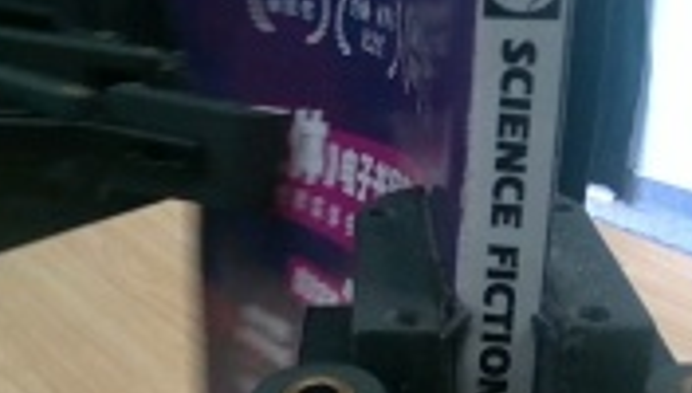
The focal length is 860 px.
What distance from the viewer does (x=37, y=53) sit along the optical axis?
230 millimetres

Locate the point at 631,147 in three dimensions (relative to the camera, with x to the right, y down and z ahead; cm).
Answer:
(70.6, -12.1, 207.8)

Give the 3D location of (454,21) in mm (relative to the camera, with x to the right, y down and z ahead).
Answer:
(10, -16, 78)

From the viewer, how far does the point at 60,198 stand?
0.623 ft

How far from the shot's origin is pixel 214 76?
20.6 centimetres

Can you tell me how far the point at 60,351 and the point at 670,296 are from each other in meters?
0.35

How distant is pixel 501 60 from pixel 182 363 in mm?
411

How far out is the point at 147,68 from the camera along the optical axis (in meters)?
0.24

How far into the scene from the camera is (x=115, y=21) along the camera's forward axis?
133.4 cm

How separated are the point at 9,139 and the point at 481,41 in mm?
137

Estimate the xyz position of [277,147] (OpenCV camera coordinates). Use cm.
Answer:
(-1.4, -1.1, 18.6)

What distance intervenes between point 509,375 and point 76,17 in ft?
4.33

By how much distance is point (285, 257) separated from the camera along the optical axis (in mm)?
193

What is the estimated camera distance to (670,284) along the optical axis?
0.51 m

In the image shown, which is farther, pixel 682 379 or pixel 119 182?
pixel 119 182

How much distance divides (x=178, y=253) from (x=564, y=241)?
504 mm

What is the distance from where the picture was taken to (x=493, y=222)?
0.239ft

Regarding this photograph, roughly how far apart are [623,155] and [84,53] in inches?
78.98

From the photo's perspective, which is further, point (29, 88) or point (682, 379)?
point (29, 88)

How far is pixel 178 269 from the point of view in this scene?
554 mm
